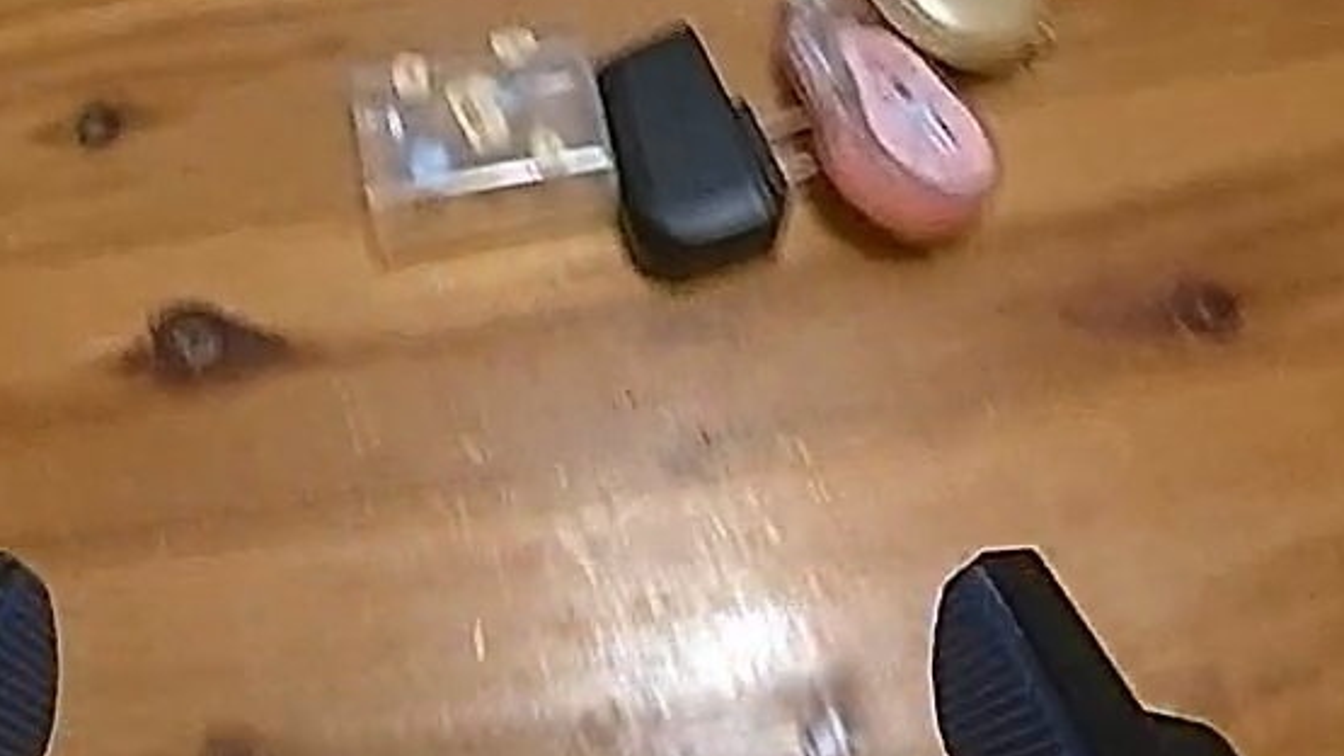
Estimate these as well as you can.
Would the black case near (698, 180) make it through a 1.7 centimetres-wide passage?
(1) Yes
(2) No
2
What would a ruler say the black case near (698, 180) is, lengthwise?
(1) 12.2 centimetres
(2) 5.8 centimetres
2
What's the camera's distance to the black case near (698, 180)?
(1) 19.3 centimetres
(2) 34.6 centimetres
2
